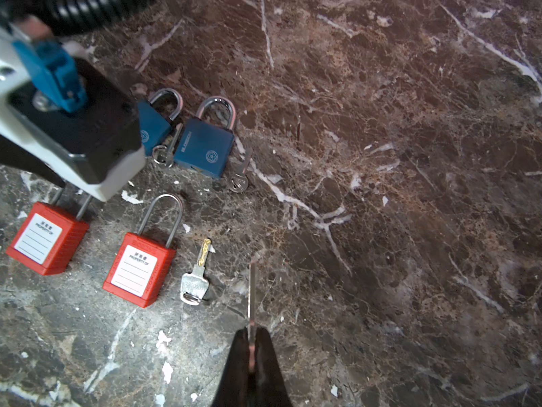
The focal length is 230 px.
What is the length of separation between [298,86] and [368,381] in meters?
0.25

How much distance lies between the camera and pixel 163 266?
0.579 feet

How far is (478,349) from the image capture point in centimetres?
20.9

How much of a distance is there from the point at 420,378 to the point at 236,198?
21.0 cm

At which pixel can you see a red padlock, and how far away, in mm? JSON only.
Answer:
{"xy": [47, 243], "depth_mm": 167}

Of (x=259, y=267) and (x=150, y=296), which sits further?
(x=259, y=267)

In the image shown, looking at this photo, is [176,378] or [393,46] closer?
[176,378]

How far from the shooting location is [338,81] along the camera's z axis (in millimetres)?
239

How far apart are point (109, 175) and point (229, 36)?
206 mm

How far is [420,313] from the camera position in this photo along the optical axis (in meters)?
0.21

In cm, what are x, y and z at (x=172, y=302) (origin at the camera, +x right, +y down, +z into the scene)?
(-8.6, 8.0, 18.9)

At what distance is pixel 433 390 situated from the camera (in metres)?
0.20

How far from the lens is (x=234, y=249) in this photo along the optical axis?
0.661 feet

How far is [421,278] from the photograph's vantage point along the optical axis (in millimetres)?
214

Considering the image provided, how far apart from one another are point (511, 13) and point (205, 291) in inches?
15.95

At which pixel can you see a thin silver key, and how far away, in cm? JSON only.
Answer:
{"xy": [252, 292], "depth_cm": 18.9}

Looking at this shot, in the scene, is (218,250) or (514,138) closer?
(218,250)

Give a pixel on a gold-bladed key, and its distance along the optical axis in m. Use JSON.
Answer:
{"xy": [196, 278], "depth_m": 0.192}

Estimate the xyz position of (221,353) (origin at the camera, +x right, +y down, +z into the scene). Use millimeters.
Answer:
(-42, 118, 186)

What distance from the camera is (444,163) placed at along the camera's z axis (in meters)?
0.23
